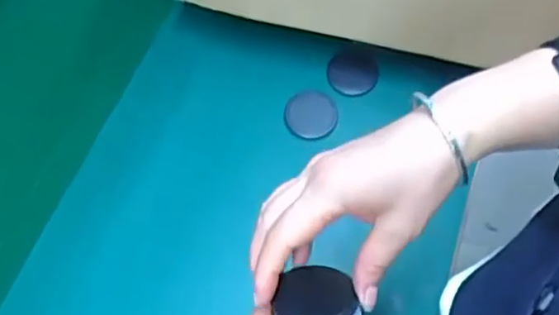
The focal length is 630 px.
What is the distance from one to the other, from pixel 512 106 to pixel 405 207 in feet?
0.267

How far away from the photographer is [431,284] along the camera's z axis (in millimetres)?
526

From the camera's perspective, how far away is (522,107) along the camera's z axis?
1.091 ft

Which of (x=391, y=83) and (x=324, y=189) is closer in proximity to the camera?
(x=324, y=189)

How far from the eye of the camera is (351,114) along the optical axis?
0.604 meters

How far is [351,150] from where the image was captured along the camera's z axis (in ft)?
1.127

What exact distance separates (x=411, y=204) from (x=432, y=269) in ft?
0.719

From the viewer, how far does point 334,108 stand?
1.982ft

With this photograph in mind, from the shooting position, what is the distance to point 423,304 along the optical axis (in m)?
0.524

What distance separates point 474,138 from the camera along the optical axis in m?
0.334

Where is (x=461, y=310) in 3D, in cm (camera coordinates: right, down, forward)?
(12.2, 10.2, 41.2)

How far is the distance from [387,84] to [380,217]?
281 mm

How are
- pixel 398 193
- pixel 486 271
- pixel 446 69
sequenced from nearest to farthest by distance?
pixel 398 193, pixel 486 271, pixel 446 69

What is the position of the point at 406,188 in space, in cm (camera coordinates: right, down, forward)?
(6.7, 1.6, 32.6)

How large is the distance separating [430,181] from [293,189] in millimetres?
75

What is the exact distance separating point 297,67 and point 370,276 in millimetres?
295

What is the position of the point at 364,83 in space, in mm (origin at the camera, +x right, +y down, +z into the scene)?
(82, -72, 598)

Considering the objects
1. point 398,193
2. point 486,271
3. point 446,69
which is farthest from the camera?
point 446,69

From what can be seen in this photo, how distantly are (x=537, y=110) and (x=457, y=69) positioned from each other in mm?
257

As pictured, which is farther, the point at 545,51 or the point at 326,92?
the point at 326,92

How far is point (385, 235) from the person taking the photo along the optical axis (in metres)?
0.338

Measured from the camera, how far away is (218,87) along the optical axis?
1.995ft

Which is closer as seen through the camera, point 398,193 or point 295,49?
point 398,193
